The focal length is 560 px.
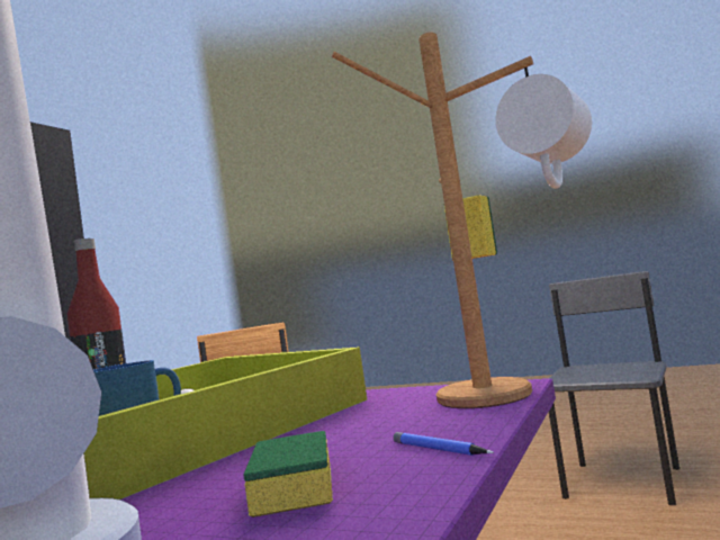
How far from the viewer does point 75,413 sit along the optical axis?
312 millimetres

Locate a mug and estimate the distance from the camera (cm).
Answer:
(543, 123), 63.8 cm

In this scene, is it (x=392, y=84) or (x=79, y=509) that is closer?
(x=79, y=509)

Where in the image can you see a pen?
(440,443)

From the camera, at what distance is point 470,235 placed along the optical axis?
0.80 metres

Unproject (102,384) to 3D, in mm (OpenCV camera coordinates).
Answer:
(-319, 142, 700)

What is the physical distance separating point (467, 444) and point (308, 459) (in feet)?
0.47

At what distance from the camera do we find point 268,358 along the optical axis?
89.8cm

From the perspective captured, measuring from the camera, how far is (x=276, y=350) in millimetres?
2762

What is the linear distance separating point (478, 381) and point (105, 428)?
417 millimetres

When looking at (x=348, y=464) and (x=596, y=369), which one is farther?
(x=596, y=369)

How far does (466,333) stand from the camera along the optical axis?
0.70 metres

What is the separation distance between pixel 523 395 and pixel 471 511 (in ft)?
0.95

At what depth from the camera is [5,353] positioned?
300 mm

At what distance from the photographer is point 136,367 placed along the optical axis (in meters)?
0.71

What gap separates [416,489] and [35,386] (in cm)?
26.6

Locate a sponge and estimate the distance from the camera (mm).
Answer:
(288,474), 416 mm

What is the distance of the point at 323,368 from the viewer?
2.411 feet

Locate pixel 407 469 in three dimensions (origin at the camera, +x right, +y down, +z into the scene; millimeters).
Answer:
(40, 166, 469)

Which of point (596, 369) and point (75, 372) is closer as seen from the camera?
point (75, 372)
